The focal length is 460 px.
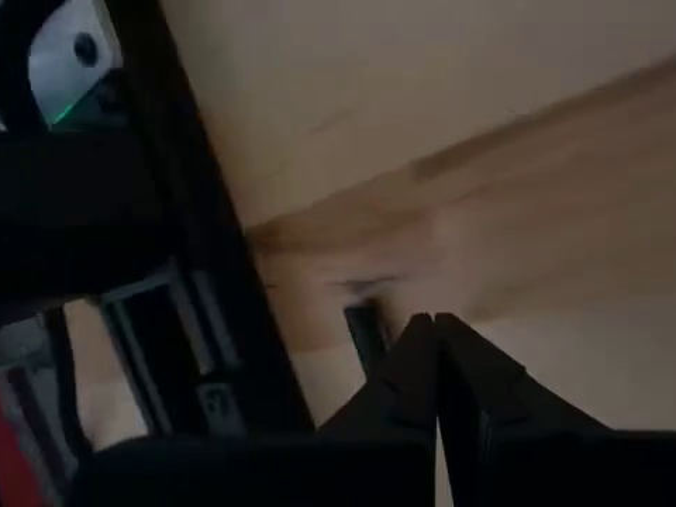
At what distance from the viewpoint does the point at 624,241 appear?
0.301 feet

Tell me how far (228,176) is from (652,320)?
0.421 feet

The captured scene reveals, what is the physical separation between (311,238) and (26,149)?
7.4cm

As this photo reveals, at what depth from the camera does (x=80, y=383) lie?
246 millimetres

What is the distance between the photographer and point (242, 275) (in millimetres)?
156

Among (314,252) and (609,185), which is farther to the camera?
(314,252)

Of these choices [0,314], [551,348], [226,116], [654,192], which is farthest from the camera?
[226,116]

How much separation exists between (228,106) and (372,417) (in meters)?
0.117

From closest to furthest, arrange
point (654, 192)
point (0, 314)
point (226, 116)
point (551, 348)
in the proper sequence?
point (654, 192)
point (551, 348)
point (0, 314)
point (226, 116)

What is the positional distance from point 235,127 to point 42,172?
0.177 ft

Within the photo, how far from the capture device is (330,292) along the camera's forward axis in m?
0.143

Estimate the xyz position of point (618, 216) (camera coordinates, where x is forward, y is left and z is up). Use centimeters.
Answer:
(9.1, -6.0, 0.8)

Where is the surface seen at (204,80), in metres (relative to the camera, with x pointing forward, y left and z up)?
(0.151, 0.042, 0.055)

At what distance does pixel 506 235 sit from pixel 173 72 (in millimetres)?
117

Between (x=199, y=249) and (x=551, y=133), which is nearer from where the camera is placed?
(x=551, y=133)

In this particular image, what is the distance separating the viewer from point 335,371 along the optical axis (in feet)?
0.494

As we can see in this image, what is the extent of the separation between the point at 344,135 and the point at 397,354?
68mm

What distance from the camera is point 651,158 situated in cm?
8.5

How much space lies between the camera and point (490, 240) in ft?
0.358

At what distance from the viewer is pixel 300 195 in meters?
0.140

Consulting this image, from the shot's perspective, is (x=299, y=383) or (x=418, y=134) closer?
(x=418, y=134)

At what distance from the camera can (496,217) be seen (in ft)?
0.350

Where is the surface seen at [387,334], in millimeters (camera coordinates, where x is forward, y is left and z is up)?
(134, -15, -24)
